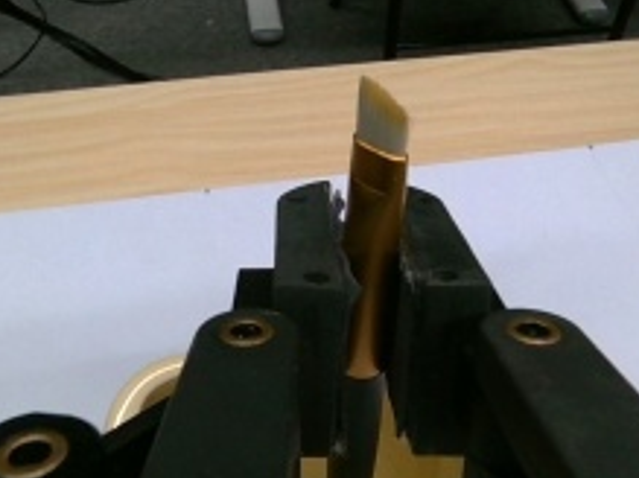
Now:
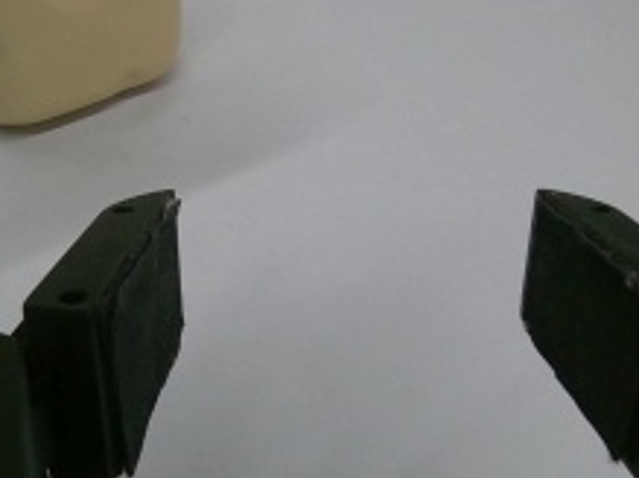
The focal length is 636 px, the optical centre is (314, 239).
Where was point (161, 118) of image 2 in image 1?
out of view
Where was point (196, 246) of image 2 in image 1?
out of view
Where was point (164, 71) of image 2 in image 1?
out of view
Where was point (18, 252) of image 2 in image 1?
out of view
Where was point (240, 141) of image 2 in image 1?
out of view
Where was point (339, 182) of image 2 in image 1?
out of view
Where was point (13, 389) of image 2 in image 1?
on the gripper
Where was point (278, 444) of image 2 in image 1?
out of view
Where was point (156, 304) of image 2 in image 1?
on the gripper
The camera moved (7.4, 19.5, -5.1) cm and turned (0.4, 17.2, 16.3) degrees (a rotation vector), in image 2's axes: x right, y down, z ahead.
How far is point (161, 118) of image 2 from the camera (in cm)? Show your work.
Same point in image 1: out of view, so can't triangulate
Depth by eye ≈ 24.0 cm
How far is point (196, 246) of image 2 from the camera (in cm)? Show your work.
Same point in image 1: out of view, so can't triangulate
Depth by eye ≈ 20.7 cm
